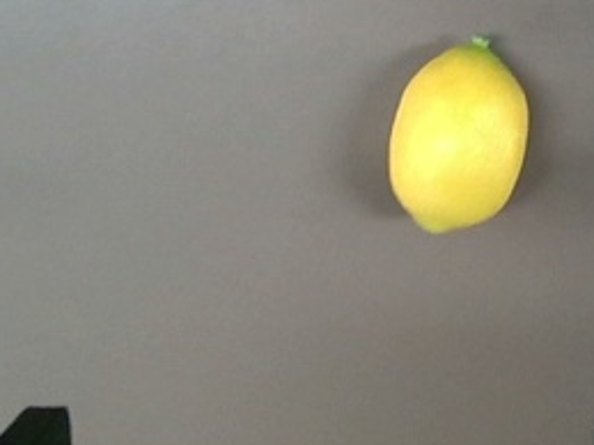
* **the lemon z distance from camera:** 0.399 m.
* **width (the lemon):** 0.062 m.
